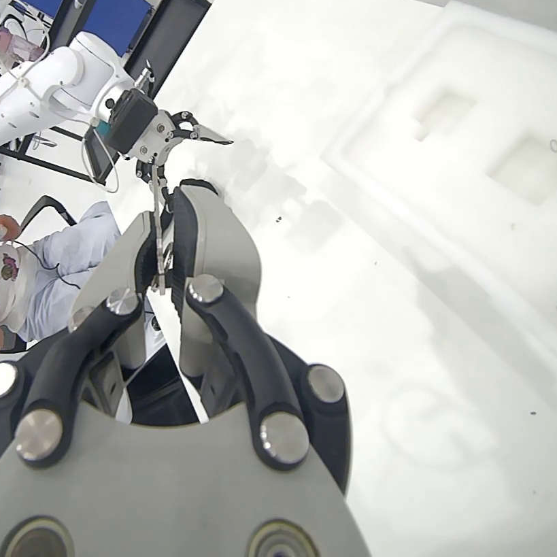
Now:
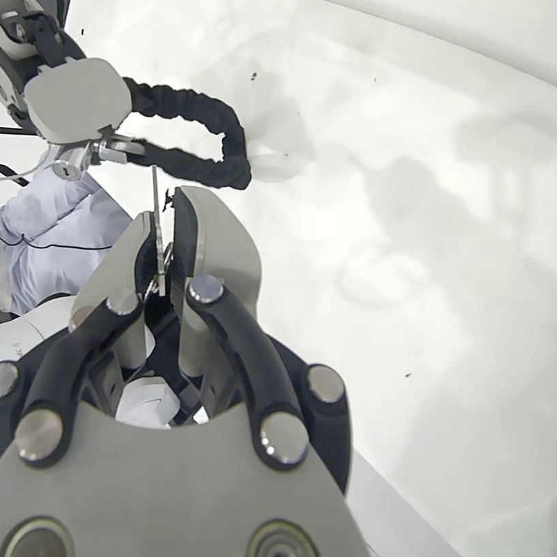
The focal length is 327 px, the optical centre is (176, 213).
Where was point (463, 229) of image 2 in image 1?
[420, 426]
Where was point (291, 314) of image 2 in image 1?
hidden
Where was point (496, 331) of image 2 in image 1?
[427, 533]
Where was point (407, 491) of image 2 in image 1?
out of view
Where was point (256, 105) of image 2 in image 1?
[275, 243]
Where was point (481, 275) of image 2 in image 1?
[426, 475]
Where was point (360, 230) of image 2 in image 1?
hidden
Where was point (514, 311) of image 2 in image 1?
[447, 519]
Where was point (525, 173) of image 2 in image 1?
[485, 396]
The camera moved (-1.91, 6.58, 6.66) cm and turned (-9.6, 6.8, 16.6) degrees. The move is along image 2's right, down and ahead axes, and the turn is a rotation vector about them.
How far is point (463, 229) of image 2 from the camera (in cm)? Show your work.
Match in image 1: (420, 426)
Lens distortion: too large to triangulate
Depth by eye ≈ 27.3 cm
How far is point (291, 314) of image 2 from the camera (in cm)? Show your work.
Match in image 1: hidden, so can't triangulate
Depth by eye ≈ 39.5 cm
